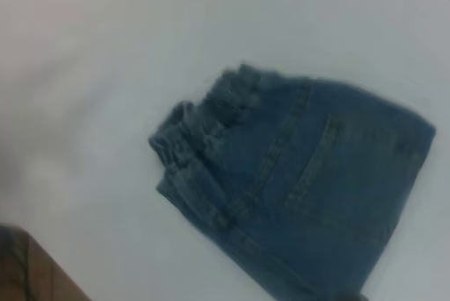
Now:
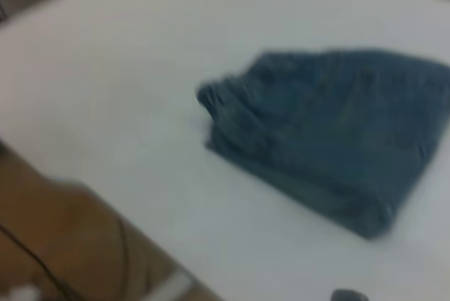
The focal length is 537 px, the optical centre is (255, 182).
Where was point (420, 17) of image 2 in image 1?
[398, 34]
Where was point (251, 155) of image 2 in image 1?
[209, 225]
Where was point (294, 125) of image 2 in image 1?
[256, 190]
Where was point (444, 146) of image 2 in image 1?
[405, 228]
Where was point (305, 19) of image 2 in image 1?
[272, 19]
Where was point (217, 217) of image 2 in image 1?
out of view
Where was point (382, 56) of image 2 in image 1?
[353, 100]
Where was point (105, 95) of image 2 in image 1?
[43, 113]
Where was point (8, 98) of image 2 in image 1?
out of view
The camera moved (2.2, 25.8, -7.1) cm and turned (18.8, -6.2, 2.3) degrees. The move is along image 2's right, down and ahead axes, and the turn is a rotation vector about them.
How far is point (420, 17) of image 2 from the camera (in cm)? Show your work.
Same point in image 1: (398, 34)
Lens distortion: small
Corrected for the turn = (398, 34) rotated by (-18.8, 6.2, -2.3) degrees = (454, 205)
Shift in y = 205 − 17 = 188 px
Pixels from centre = 205 − 182 = 23 px
Depth = (focal length × move down − pixels from centre × move ahead) ÷ shift = (537 × 25.8 − 23 × (-7.1)) ÷ 188 = (13854.6 − (-163.3)) ÷ 188 = 14017.9 ÷ 188 = 74.6 cm
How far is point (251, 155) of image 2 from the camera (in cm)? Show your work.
Same point in image 1: (209, 225)
Lens distortion: small
Corrected for the turn = (209, 225) rotated by (-18.8, 6.2, -2.3) degrees = (272, 415)
Shift in y = 415 − 155 = 260 px
Pixels from centre = 415 − 182 = 233 px
Depth = (focal length × move down − pixels from centre × move ahead) ÷ shift = (537 × 25.8 − 233 × (-7.1)) ÷ 260 = (13854.6 − (-1654.3)) ÷ 260 = 15508.9 ÷ 260 = 59.6 cm
